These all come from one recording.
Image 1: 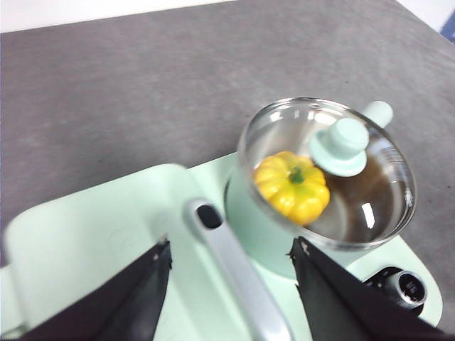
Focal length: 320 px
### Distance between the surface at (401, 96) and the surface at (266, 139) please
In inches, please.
15.9

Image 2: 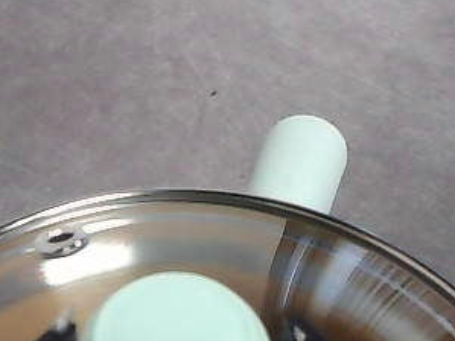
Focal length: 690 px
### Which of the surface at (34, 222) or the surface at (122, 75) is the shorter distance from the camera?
surface at (34, 222)

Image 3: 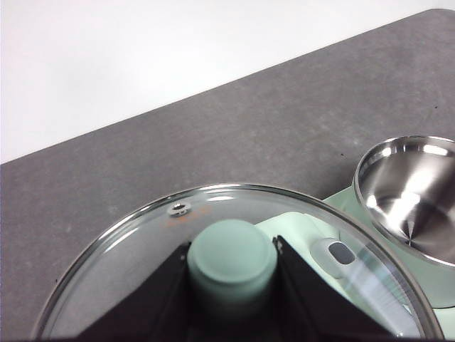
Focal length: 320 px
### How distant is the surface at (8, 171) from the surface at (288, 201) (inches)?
21.7

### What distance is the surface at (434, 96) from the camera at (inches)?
24.3

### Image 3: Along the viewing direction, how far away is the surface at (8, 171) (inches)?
21.5

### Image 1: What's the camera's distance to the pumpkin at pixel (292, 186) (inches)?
12.4

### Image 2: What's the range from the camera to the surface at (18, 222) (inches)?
6.3

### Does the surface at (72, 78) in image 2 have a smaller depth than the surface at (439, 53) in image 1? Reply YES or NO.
YES

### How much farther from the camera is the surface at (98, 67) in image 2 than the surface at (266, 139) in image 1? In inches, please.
7.0

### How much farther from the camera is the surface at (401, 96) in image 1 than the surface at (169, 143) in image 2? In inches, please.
6.3

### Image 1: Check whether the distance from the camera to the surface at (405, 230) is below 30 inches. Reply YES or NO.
YES

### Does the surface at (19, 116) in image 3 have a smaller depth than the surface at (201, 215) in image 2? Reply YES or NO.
NO

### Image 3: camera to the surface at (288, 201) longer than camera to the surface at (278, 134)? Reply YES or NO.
NO

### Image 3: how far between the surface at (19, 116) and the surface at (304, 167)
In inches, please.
18.4

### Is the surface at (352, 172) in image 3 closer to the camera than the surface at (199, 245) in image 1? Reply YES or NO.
NO

